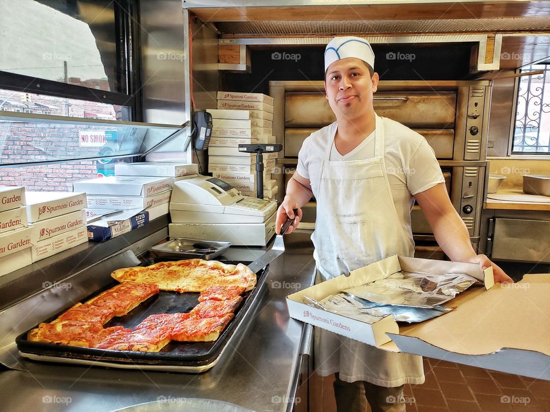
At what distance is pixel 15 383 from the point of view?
1058 millimetres

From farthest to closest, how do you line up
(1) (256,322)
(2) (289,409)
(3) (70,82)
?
(3) (70,82) > (1) (256,322) > (2) (289,409)

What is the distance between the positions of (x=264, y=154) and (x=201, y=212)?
782 mm

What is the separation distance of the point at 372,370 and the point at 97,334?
1034mm

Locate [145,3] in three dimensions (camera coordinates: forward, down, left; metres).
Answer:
(2.70, -1.32, 0.84)

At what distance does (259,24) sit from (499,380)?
10.1 feet

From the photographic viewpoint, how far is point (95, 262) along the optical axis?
66.6 inches

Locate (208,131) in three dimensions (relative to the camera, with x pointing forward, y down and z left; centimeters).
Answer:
(264, -47, 42)

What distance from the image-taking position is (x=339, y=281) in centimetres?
146

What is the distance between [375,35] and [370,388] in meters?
2.46

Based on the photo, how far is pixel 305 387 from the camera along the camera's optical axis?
5.58 feet

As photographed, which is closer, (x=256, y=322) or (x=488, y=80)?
(x=256, y=322)

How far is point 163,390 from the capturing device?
1032mm

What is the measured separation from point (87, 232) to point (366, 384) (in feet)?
4.37

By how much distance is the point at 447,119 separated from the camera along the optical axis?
10.5ft

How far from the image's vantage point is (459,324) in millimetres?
1129

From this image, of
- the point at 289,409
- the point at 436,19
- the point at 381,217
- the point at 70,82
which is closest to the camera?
the point at 289,409

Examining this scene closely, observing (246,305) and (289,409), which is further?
(246,305)

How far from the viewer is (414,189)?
1.67 m

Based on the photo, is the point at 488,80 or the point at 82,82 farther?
the point at 488,80

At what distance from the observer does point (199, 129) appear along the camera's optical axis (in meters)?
2.65

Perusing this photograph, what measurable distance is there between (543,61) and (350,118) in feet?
11.1

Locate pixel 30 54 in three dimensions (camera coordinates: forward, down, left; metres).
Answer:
(1.86, -0.68, 1.09)
